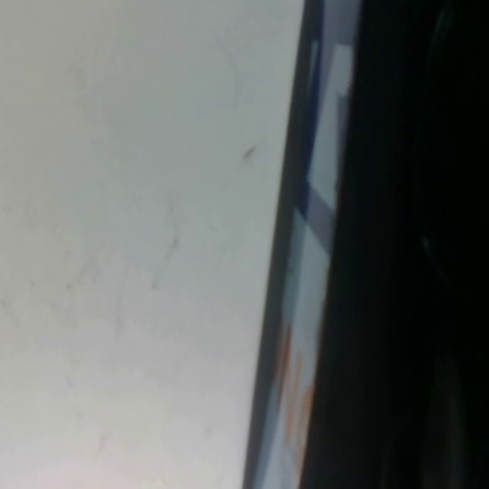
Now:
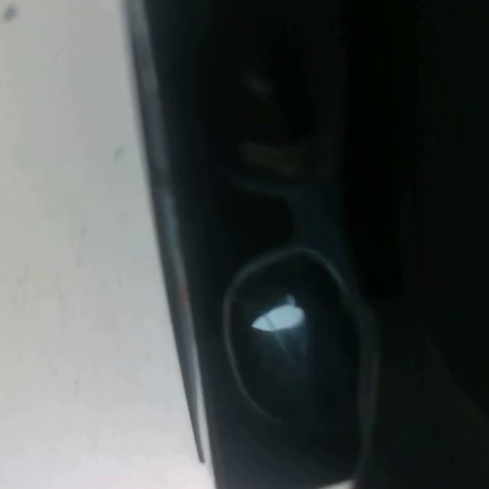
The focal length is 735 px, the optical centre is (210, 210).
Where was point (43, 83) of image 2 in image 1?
[171, 18]
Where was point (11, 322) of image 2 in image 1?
[35, 324]
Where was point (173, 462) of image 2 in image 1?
out of view
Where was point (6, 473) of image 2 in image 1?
out of view
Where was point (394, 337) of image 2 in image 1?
on the gripper
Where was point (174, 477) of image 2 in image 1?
out of view
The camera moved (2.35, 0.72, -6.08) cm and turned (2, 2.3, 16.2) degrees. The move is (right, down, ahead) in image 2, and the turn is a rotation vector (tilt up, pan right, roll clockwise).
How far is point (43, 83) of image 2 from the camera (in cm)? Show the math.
In image 1: (171, 18)
Lens distortion: small
Without the rotation = (171, 18) rotated by (-2, -2.3, -16.2) degrees = (94, 67)
Disparity in x = 94 - 43 = 51 px
Pixels from centre = 94 - 210 = -116 px
Depth = (focal length * move right - pixels from centre * move ahead) / disparity = (735 * 2.35 - (-116) * (-6.08)) / 51 = (1727.25 - 705.28) / 51 = 1021.97 / 51 = 20.0 cm
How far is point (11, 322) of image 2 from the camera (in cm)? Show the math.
In image 1: (35, 324)
Lens distortion: small
Without the rotation = (35, 324) rotated by (-2, -2.3, -16.2) degrees = (46, 401)
Disparity in y = 401 - 322 = 79 px
Pixels from centre = 401 - 210 = 191 px
Depth = (focal length * move down - pixels from centre * move ahead) / disparity = (735 * 0.72 - 191 * (-6.08)) / 79 = (529.2 - (-1161.28)) / 79 = 1690.48 / 79 = 21.4 cm
